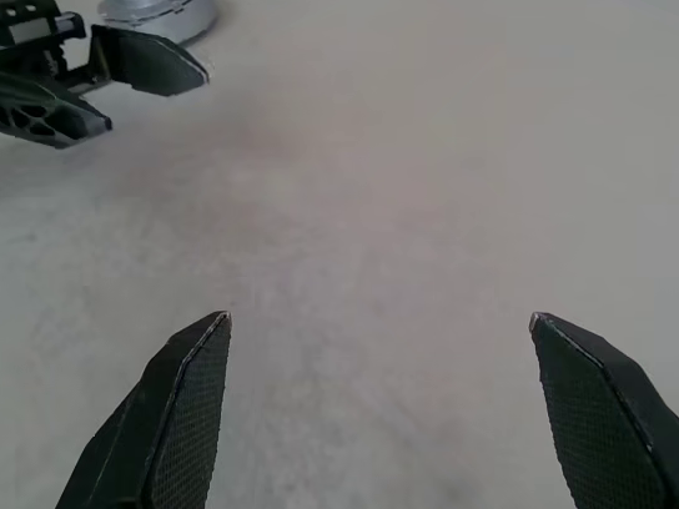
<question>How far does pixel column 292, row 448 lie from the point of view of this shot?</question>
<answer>0.163 m</answer>
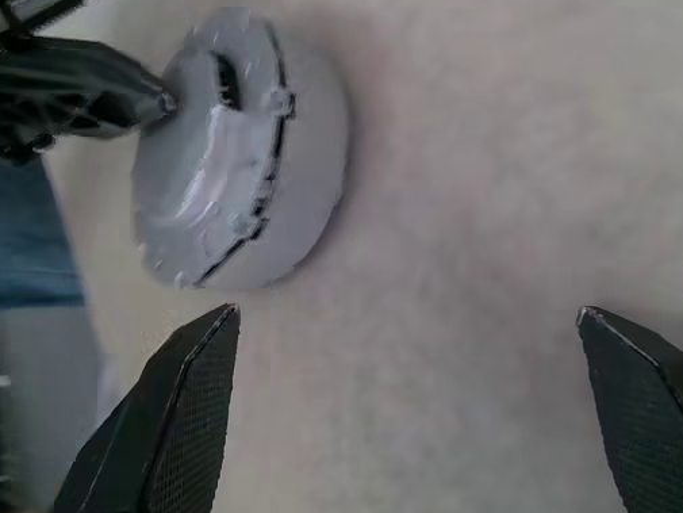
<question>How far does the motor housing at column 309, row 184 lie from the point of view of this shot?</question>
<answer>0.147 m</answer>
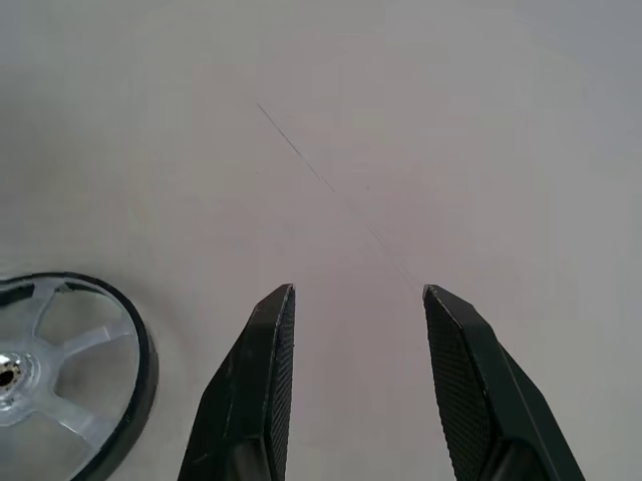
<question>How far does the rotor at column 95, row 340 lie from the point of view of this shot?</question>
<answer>0.153 m</answer>
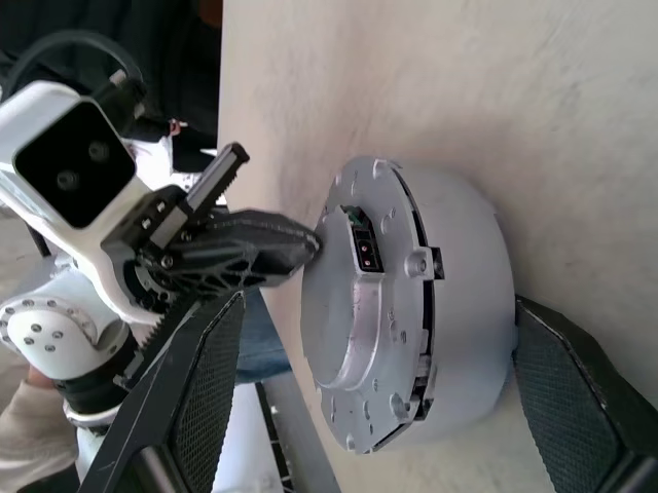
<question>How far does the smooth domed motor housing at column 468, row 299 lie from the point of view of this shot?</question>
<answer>0.088 m</answer>
